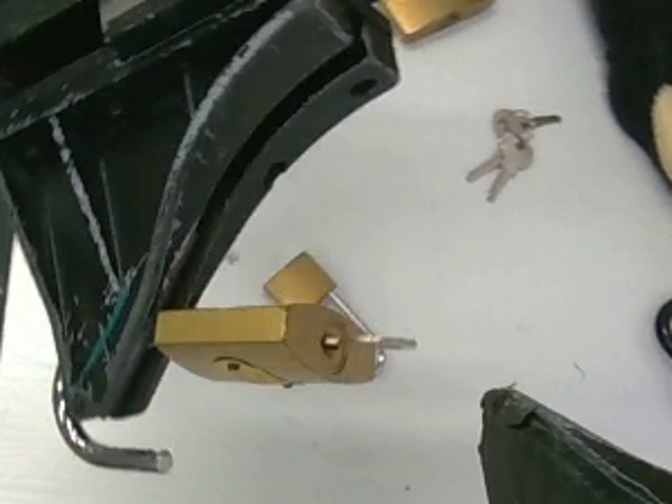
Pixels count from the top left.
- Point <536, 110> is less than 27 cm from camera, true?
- nope
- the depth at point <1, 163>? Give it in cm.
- ~22.4 cm
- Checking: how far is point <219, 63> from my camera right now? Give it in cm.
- ~20.2 cm
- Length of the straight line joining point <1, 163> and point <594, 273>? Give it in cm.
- ~36.7 cm
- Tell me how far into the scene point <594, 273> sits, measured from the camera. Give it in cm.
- ~50.6 cm
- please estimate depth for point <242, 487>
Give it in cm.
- ~42.0 cm
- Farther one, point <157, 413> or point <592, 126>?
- point <592, 126>
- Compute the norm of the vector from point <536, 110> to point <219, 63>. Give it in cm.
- ~36.7 cm
